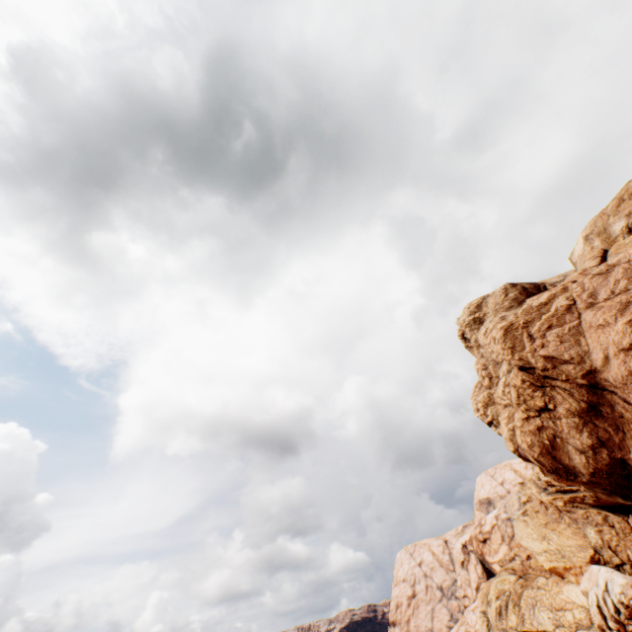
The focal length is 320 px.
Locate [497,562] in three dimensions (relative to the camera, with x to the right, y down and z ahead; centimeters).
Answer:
(4186, 5692, 7300)

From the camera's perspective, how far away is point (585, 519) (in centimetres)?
5156

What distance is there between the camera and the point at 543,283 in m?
32.8

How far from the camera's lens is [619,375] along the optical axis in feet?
56.1

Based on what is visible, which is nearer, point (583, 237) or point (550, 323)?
point (550, 323)

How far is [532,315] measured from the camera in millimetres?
22047

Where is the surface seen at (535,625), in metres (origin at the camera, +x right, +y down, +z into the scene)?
(38.61, 54.40, 55.53)

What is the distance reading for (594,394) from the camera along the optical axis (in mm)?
18625

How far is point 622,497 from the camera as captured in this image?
20.4 metres

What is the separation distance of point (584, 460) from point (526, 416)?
364 centimetres

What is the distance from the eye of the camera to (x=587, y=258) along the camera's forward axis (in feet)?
93.9

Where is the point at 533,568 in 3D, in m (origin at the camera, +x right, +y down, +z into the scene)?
(45.52, 52.75, 66.06)

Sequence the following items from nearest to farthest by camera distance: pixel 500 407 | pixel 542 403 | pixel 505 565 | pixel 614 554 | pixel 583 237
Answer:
pixel 542 403
pixel 500 407
pixel 583 237
pixel 614 554
pixel 505 565

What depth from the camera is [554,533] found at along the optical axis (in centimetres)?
5872

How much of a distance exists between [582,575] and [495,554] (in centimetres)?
2818

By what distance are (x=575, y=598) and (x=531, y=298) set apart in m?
65.5

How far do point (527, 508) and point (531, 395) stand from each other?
199 ft

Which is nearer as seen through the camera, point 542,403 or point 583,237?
point 542,403

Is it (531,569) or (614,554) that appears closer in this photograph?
(614,554)

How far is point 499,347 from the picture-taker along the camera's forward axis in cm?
2317

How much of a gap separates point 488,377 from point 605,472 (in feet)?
31.7

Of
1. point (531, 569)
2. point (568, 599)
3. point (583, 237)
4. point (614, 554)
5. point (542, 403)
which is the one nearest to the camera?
point (542, 403)

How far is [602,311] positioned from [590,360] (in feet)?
9.67
